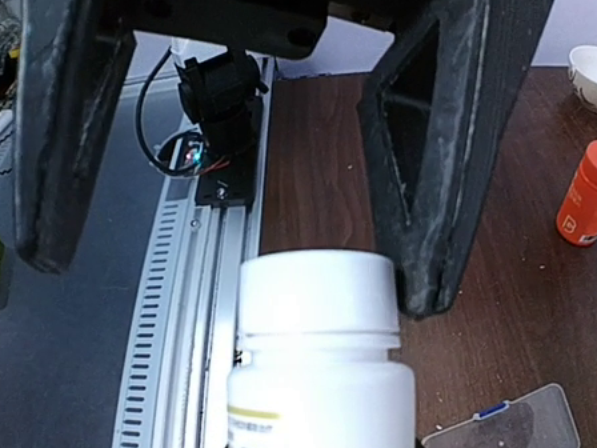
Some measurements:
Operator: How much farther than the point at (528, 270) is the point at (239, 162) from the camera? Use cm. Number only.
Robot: 13
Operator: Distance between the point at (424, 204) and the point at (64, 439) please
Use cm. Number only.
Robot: 43
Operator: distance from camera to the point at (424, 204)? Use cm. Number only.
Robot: 8
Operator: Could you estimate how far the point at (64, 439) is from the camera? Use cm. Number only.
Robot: 36
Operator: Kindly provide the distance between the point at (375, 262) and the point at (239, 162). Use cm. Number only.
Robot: 49
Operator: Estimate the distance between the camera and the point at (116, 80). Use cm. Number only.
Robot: 9
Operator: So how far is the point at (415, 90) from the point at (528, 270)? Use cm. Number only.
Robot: 37
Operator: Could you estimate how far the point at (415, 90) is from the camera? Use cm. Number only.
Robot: 11
